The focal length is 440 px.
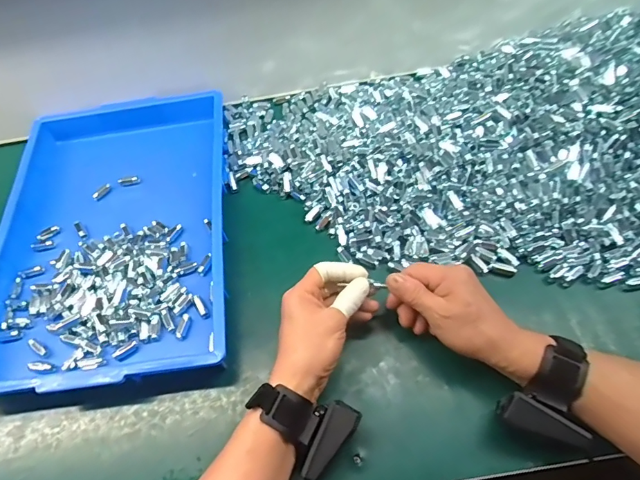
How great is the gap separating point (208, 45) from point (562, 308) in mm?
618

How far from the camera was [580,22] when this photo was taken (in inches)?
25.22

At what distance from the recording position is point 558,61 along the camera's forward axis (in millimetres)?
592

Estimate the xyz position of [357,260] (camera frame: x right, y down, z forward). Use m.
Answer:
(0.044, 0.024, 0.529)

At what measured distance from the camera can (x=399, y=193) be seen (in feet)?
1.78

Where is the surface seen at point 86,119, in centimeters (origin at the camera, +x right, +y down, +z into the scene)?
(-36.7, -18.9, 66.9)

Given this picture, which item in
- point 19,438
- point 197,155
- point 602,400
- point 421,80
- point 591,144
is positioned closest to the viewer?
point 602,400

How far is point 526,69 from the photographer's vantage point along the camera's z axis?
59.6 cm

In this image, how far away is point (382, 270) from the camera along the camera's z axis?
524mm

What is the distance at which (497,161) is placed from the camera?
1.828 feet

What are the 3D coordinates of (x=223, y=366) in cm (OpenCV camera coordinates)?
(-10.3, 13.6, 46.5)

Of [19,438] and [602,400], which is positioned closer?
[602,400]

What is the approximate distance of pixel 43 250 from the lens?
556 mm

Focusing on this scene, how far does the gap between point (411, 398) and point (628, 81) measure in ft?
1.51

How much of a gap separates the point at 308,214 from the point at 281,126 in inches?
6.61

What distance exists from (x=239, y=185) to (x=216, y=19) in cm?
28.0

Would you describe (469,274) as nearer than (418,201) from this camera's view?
Yes

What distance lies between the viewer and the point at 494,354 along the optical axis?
1.340 feet

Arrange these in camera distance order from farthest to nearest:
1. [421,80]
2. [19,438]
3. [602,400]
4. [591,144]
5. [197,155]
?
[421,80], [197,155], [591,144], [19,438], [602,400]

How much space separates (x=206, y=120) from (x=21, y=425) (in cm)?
44.1

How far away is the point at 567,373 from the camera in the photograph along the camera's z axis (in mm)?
390

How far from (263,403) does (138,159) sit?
419mm

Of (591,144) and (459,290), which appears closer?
(459,290)
